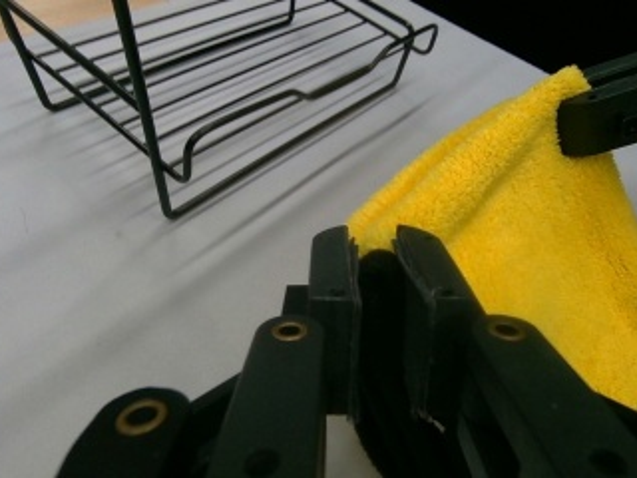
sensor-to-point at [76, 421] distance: 0.15 metres
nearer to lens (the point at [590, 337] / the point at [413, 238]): the point at [413, 238]
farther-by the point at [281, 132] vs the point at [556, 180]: 0.10 metres
